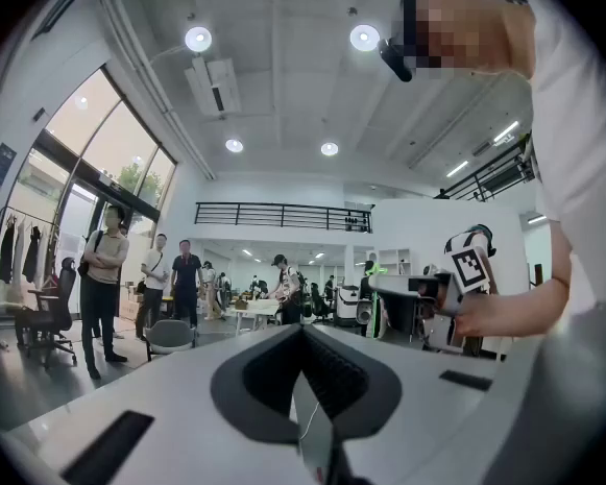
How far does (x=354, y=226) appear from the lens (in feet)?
18.108

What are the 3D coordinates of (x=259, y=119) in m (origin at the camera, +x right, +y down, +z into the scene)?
(-1.293, -3.724, 4.008)

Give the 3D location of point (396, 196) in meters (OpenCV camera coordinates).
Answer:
(4.136, -2.052, 6.311)

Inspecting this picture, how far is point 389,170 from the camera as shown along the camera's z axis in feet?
18.687

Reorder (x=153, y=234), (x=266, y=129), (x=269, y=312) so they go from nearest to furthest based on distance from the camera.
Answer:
(x=269, y=312) → (x=153, y=234) → (x=266, y=129)

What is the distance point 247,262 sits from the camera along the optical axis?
6.691m

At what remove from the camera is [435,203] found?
2910 millimetres

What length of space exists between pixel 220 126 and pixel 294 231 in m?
4.126

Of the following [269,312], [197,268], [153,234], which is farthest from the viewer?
[153,234]

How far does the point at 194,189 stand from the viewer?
15.170ft

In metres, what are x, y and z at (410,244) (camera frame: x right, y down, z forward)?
(2.543, 0.032, 3.348)

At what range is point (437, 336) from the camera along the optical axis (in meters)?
0.164

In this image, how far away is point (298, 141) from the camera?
16.542ft

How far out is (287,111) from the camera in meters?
3.894

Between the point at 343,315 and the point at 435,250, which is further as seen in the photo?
the point at 343,315

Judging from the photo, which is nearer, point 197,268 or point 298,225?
point 197,268

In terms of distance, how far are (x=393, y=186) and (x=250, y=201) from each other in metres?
5.419

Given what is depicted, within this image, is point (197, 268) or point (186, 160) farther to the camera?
point (186, 160)

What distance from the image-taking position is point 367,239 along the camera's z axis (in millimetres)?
5238

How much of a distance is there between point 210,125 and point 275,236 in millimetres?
4150

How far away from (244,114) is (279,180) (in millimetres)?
2458

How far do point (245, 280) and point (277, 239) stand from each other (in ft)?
9.632

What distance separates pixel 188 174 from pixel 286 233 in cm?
371.5
